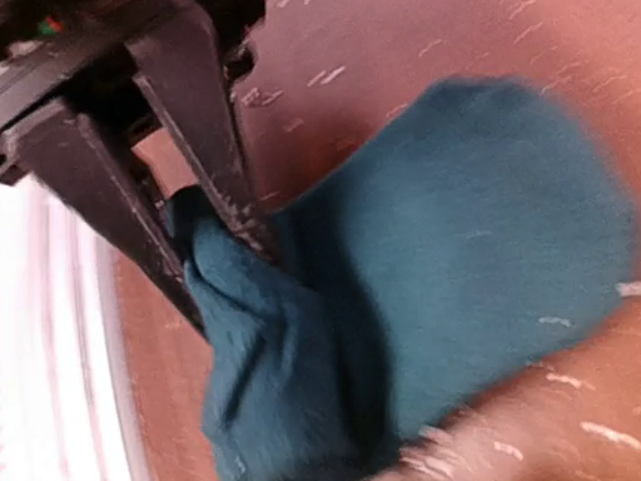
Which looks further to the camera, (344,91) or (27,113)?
(344,91)

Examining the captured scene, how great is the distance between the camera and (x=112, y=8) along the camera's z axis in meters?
0.110

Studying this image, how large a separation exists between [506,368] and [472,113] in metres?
0.072

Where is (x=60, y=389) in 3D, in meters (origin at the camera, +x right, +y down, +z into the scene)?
(-0.123, 0.069, 0.209)

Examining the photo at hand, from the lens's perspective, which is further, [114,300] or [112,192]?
[114,300]

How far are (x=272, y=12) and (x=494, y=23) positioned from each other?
113 mm

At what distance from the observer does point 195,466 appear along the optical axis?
155mm

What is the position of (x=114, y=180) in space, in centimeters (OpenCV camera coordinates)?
(-5.0, -1.5, 11.4)

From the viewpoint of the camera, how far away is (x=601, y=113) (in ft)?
0.414

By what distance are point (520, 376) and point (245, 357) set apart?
0.218 ft

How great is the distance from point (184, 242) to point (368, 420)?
2.55 inches

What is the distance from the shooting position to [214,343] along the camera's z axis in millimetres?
114

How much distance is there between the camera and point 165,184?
212mm

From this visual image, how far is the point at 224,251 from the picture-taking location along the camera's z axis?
0.121 m

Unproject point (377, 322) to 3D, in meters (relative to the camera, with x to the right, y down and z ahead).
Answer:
(0.015, 0.022, 0.132)

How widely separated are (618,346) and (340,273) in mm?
77

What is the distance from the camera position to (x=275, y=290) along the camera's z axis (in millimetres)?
118

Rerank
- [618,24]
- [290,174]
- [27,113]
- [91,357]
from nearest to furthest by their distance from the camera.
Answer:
[27,113], [618,24], [290,174], [91,357]

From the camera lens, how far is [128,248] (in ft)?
0.393

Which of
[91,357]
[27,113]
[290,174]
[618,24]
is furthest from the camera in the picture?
[91,357]

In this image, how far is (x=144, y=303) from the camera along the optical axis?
0.644 feet

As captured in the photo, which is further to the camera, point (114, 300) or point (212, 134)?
point (114, 300)
